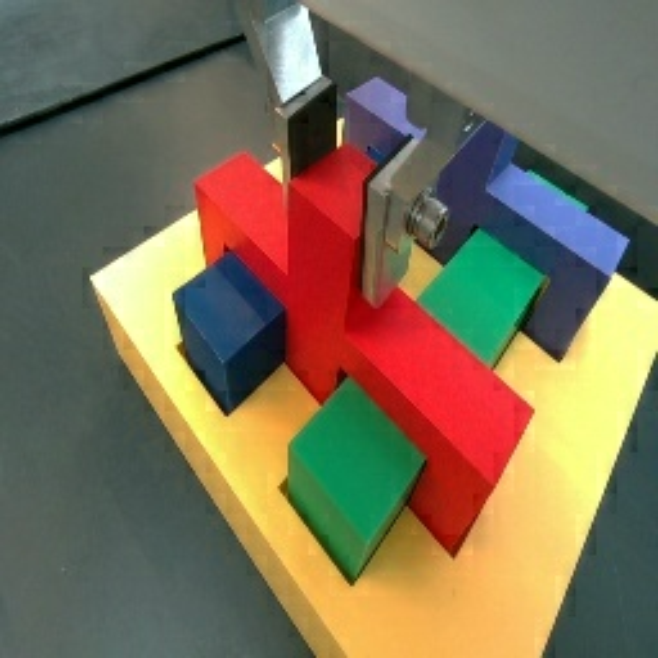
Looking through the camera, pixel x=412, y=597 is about 5.7 inches away.
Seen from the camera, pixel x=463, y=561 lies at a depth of 6.0 inches.
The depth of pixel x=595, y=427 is 7.3 inches.
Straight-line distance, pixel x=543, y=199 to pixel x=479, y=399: 4.2 inches.
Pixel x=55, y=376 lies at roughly 9.3 inches from the camera.
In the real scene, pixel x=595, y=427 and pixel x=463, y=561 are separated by 3.4 inches, point to point.
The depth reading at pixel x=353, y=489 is 5.3 inches.
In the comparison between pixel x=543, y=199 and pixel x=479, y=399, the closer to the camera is pixel x=479, y=399.
